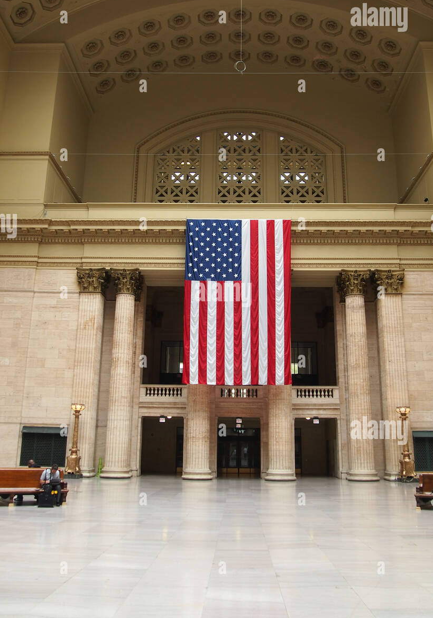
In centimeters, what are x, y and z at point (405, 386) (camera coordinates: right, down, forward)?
(724, 295, 1966)

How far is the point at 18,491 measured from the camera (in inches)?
449

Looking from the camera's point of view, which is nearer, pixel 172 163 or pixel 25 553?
pixel 25 553

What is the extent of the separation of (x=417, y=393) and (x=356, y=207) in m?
7.99

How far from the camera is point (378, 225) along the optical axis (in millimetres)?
20725

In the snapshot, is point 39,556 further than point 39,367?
No

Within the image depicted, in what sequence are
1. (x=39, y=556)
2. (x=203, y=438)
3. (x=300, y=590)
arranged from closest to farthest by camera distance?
(x=300, y=590)
(x=39, y=556)
(x=203, y=438)

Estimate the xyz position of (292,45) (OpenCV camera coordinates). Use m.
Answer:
(3.63, -12.55, 24.86)

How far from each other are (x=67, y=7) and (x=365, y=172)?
15.4m

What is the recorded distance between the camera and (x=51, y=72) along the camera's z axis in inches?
895

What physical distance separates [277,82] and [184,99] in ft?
15.9

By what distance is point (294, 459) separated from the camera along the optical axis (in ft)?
69.1

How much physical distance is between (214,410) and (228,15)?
17615 mm

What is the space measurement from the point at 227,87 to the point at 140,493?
20.7 m

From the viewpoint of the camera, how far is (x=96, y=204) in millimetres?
21770

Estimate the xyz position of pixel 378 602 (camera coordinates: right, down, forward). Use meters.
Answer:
(1.47, 2.65, 4.62)

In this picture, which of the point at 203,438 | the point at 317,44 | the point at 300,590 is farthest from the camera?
the point at 317,44

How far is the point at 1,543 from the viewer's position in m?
7.24

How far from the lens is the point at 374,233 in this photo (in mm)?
20831

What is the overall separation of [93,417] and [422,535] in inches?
571

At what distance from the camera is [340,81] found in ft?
85.6

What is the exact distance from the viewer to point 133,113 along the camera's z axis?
2683 cm

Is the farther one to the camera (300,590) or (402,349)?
(402,349)
